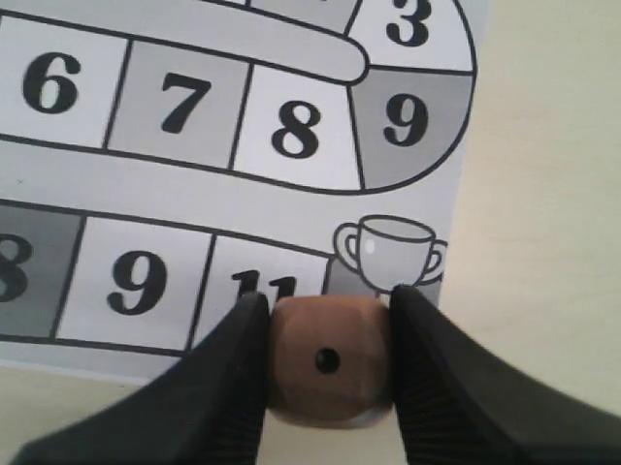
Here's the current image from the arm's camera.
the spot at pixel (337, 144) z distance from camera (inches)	7.6
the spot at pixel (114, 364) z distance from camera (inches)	6.7
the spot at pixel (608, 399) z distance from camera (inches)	8.0
